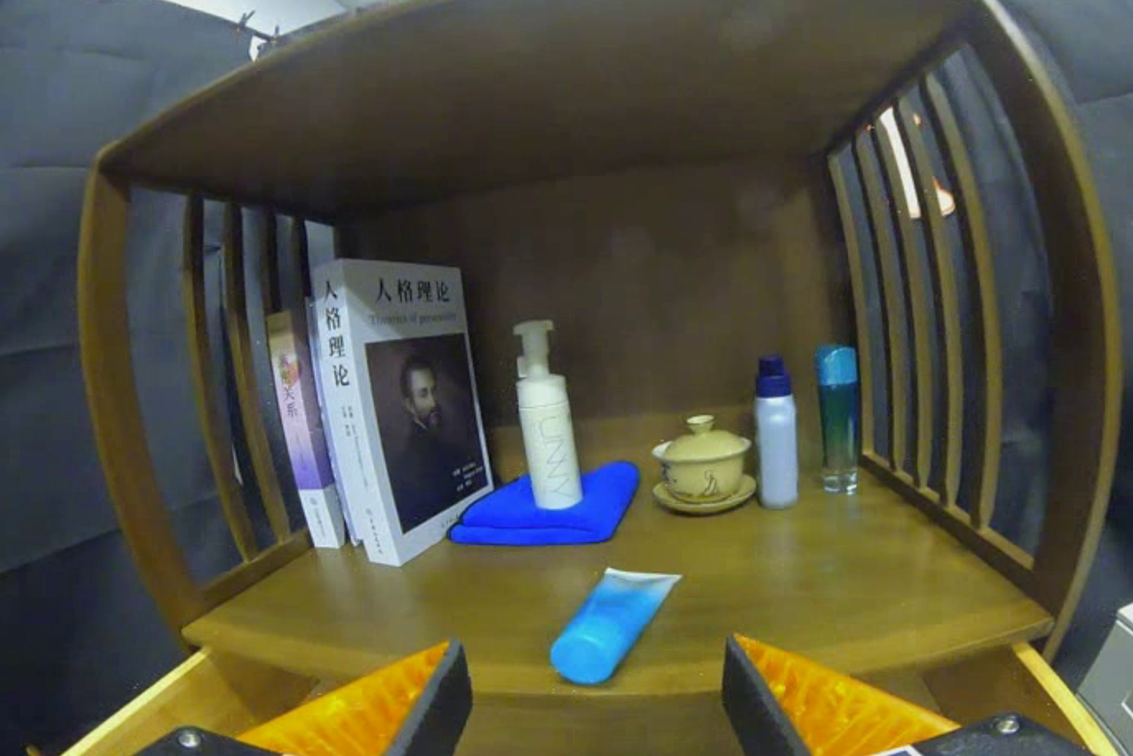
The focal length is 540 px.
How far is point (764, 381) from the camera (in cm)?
42.2
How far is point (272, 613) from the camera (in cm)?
31.1
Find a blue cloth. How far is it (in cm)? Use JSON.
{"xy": [503, 521], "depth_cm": 42.8}
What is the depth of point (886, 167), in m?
0.318
